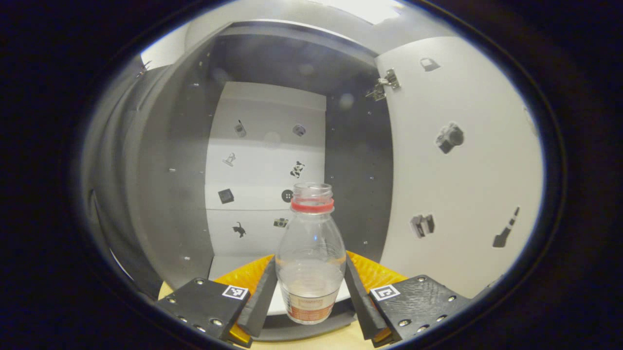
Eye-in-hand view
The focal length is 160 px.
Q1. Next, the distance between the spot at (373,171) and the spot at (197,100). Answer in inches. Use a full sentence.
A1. In the real scene, the spot at (373,171) and the spot at (197,100) are separated by 15.9 in, point to point.

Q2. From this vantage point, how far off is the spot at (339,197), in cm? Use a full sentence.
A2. From where the picture was taken, the spot at (339,197) is about 42.2 cm away.

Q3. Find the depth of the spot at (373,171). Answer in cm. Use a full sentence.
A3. The depth of the spot at (373,171) is 30.8 cm.

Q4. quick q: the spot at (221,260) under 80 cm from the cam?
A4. Yes

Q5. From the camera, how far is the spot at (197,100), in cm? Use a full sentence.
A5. Measured from the camera, the spot at (197,100) is 21.0 cm away.

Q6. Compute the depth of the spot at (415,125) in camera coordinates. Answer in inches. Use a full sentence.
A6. From the viewpoint of this photo, the spot at (415,125) is 7.9 in away.

